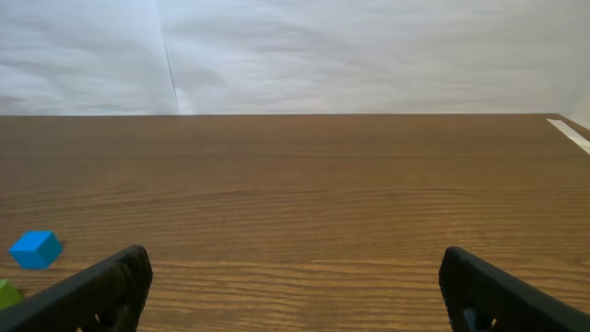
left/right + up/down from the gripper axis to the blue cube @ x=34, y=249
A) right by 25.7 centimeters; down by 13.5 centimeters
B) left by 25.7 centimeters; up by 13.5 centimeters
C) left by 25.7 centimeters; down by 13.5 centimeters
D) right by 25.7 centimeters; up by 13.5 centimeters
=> C
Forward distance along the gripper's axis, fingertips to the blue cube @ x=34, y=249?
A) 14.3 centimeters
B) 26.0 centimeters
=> A
